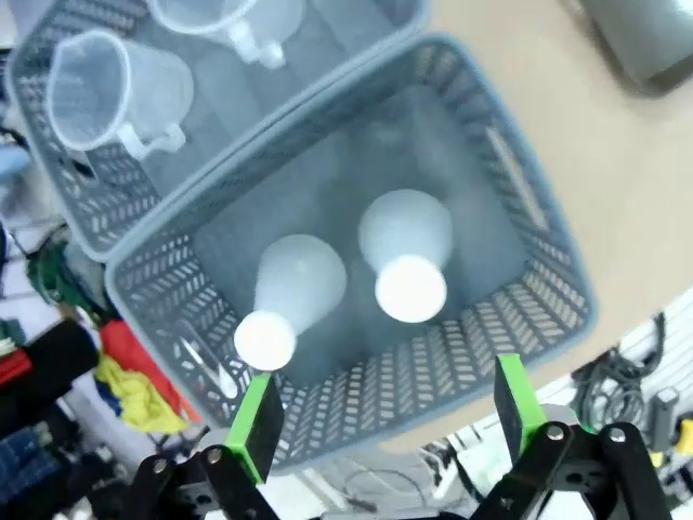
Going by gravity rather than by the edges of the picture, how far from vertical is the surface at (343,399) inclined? 1 degree.
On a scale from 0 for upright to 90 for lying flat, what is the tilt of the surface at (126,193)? 2 degrees.
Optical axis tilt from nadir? 18 degrees.
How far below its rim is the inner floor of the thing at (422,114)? 12.2 cm.
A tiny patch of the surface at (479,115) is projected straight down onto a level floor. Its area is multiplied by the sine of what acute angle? 3 degrees.
